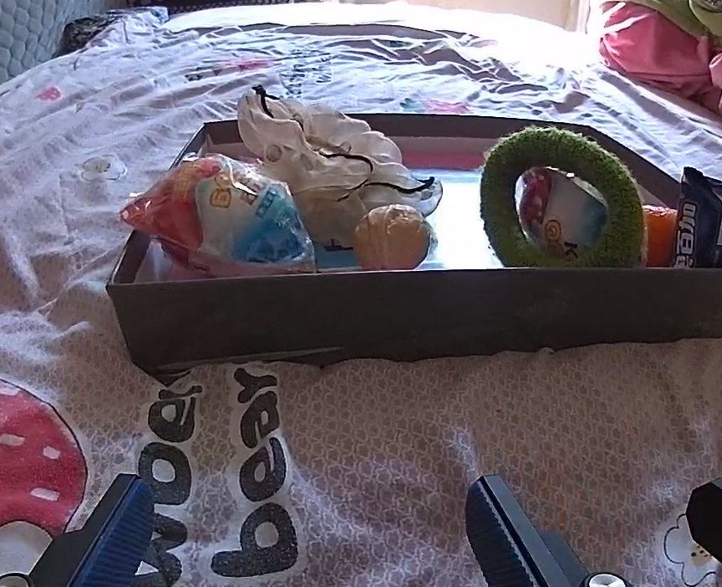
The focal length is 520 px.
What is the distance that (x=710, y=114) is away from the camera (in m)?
0.708

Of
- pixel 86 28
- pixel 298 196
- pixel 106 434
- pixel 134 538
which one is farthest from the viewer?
pixel 86 28

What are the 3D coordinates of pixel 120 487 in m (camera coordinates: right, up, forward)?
(-0.051, -0.041, 0.096)

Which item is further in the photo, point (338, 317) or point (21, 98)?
point (21, 98)

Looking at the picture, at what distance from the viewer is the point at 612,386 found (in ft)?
0.562

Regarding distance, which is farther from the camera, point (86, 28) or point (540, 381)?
point (86, 28)

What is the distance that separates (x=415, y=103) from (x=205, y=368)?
0.401 m

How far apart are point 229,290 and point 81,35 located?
128.4 centimetres

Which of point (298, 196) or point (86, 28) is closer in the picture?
point (298, 196)

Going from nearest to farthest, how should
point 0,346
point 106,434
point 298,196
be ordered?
point 106,434, point 0,346, point 298,196

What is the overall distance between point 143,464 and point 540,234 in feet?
0.601

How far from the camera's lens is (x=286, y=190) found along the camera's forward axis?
206mm

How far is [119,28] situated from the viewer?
814 millimetres

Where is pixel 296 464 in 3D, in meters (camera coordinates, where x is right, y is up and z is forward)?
(-0.018, -0.049, 0.141)

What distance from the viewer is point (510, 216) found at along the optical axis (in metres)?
0.221

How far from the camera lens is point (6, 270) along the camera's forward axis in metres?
0.228

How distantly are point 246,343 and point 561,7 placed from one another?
10.571ft

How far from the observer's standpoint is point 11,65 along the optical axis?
2.700 ft

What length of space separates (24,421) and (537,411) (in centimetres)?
16.9

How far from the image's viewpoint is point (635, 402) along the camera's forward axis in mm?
165

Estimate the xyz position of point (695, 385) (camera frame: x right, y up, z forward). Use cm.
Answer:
(13.6, -3.3, 17.4)

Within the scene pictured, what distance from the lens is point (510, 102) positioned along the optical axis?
536mm

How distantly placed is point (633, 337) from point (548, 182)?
0.249 ft
